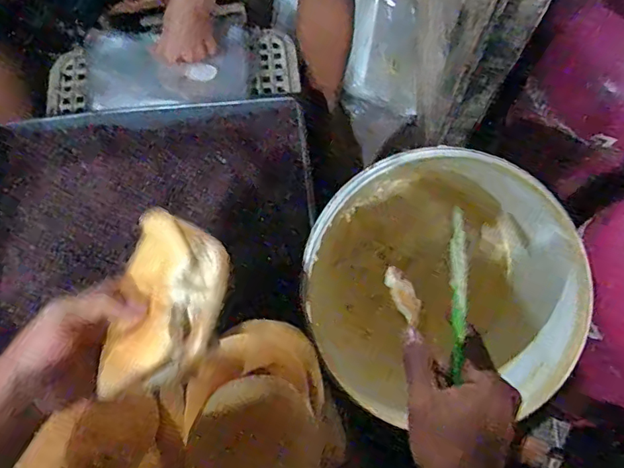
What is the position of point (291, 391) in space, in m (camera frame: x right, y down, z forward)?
(-0.021, 0.160, 0.523)

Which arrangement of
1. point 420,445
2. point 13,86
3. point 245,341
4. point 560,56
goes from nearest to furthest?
point 420,445 < point 245,341 < point 560,56 < point 13,86

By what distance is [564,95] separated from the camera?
0.68 meters

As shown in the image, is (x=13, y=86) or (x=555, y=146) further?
(x=13, y=86)

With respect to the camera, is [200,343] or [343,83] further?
[343,83]

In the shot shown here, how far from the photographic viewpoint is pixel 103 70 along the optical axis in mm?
837

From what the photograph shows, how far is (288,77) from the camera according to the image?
846 millimetres

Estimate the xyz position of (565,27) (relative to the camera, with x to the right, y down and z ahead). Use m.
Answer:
(0.333, -0.271, 0.662)

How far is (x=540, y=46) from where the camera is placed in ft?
2.27

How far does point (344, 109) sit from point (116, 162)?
0.46 metres

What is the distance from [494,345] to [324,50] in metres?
0.54

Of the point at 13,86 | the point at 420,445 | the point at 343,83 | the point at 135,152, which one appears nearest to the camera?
the point at 420,445

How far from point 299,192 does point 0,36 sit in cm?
52.4

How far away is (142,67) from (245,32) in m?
0.18

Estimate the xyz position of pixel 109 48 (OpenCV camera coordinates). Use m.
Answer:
(-0.332, -0.304, 0.833)

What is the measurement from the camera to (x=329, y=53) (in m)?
0.83

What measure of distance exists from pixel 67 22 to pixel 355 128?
545 millimetres

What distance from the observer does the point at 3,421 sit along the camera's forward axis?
375mm

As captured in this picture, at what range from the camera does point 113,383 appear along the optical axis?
1.270 feet

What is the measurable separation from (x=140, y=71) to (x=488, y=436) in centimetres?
75.3

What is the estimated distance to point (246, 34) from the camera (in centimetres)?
82.8

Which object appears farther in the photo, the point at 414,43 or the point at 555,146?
the point at 414,43

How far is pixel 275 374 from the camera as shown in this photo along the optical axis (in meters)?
0.53
